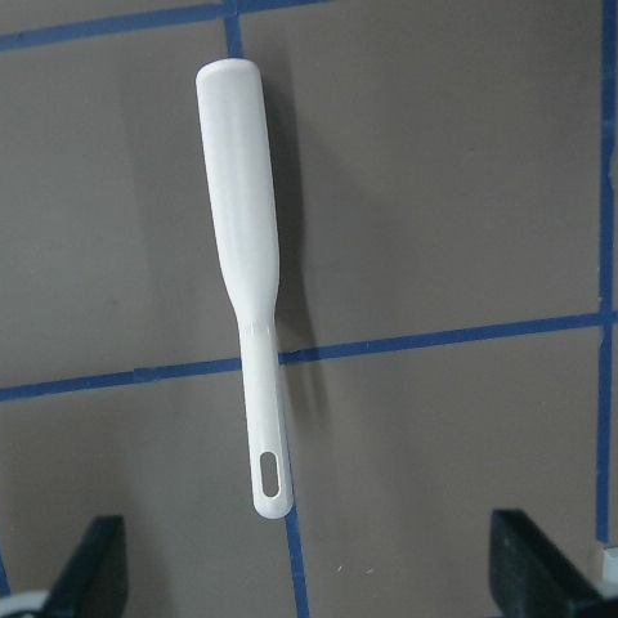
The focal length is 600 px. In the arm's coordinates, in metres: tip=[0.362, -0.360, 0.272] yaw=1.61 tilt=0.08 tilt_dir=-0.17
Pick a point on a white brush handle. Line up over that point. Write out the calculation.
White brush handle: pixel (229, 90)
Going straight down, the gripper lands at: (283, 325)
Gap right in the image: about -0.031 m
Gap up in the image: about 0.152 m
Image right, in the arm's axes = (cos(yaw), sin(yaw)) = (cos(1.61), sin(1.61)) = (-0.039, 0.999)
Image up, in the arm's axes = (-sin(yaw), cos(yaw)) = (-0.999, -0.039)
Move = gap right * image right + gap up * image up = -0.031 * (-0.039, 0.999) + 0.152 * (-0.999, -0.039) = (-0.151, -0.037) m
Goal = tip + move = (0.362, -0.360) + (-0.151, -0.037) = (0.211, -0.397) m
Distance to move = sqrt((-0.151)^2 + (-0.037)^2) = 0.155 m
Already lined up (within 0.02 m)? 0.155 >= 0.02, so no
